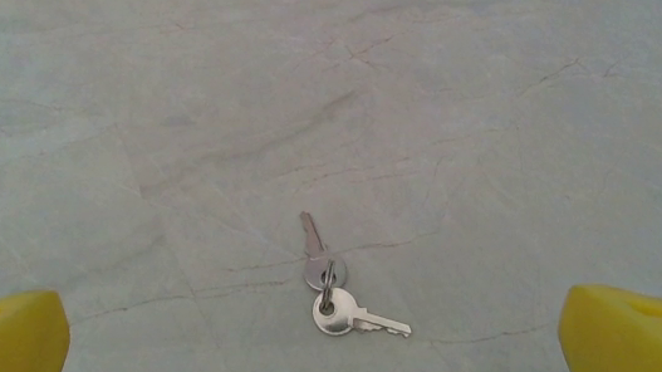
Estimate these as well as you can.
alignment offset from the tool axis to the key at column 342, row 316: Right by 0.01 metres, down by 0.05 metres
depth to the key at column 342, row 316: 0.16 metres
